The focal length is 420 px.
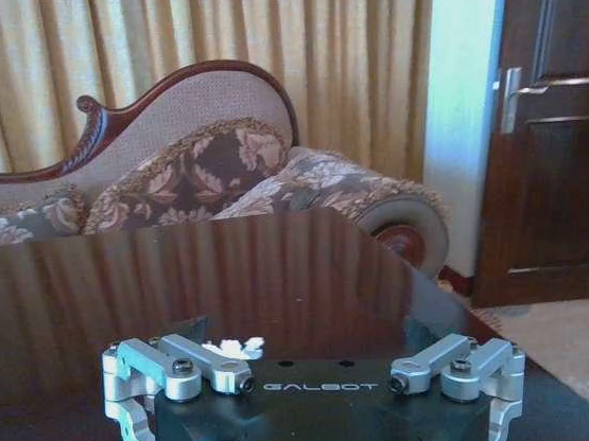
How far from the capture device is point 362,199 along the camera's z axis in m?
0.992

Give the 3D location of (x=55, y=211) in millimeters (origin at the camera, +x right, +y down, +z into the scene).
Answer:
(-822, -31, 1406)

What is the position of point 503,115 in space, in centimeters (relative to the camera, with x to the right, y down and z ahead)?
(79.4, -40.1, 159.2)

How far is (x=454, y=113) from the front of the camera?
6.129 ft

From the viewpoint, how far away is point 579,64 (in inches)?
61.24

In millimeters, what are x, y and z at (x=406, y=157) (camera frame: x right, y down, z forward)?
(696, -391, 2594)

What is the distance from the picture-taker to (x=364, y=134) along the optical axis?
2.393 metres

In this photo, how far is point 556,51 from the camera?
1534 millimetres

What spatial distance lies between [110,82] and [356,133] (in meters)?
1.320

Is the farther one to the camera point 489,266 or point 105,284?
point 489,266

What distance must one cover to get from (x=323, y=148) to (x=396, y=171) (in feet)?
1.669

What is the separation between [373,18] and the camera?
2.298m

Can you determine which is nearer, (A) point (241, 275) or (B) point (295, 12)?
(A) point (241, 275)

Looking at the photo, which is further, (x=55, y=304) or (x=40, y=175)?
(x=40, y=175)

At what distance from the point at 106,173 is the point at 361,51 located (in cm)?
149.4

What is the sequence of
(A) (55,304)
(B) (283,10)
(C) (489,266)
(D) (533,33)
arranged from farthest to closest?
1. (B) (283,10)
2. (C) (489,266)
3. (D) (533,33)
4. (A) (55,304)

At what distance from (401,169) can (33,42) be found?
2058mm

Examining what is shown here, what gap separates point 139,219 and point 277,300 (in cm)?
112.2

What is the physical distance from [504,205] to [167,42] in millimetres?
1735

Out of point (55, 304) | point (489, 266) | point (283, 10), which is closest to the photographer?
point (55, 304)

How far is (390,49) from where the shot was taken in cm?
240.1

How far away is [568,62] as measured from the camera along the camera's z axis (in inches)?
61.01

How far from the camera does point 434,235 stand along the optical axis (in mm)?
1062
